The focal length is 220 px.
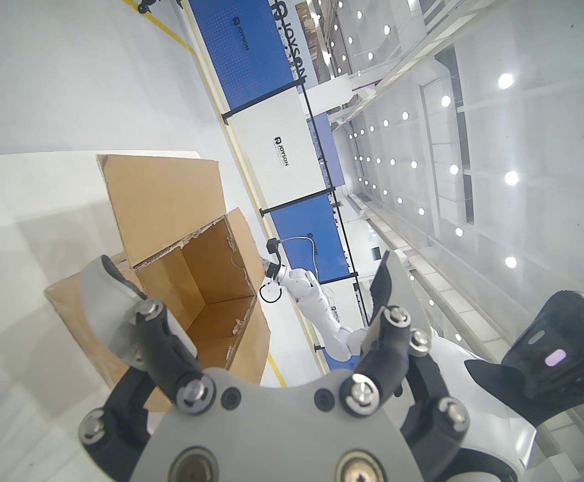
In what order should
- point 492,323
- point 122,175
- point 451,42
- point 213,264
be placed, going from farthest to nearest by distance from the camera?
point 492,323 > point 451,42 > point 213,264 > point 122,175

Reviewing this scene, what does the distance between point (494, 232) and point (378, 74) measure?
14.989 feet

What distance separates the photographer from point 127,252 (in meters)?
0.231

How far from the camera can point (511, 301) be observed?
4.124m

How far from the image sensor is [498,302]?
4408 millimetres

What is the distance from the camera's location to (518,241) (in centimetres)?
385.8

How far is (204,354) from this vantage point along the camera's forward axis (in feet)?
1.347

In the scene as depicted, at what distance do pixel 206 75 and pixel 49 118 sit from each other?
2415 millimetres

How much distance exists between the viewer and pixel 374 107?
6880 mm

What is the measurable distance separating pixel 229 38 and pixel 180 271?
10.578 ft

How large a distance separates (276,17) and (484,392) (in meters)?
3.570

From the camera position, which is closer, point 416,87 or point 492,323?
point 492,323

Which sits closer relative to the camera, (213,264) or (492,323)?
(213,264)

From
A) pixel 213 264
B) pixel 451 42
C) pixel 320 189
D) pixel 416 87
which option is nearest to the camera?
pixel 213 264

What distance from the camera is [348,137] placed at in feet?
23.915

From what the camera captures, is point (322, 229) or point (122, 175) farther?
point (322, 229)

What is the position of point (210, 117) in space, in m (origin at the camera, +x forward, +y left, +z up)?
(2.536, 0.814, 1.502)

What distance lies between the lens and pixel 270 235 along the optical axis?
3.475 m

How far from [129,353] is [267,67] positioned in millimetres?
3325

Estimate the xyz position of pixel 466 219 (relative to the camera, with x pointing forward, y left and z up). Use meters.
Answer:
(4.914, -4.355, 0.585)

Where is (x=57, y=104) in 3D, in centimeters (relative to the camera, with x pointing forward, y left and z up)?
(90.6, 102.2, 64.4)

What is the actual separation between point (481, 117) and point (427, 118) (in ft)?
4.634

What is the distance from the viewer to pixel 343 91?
5.057 meters
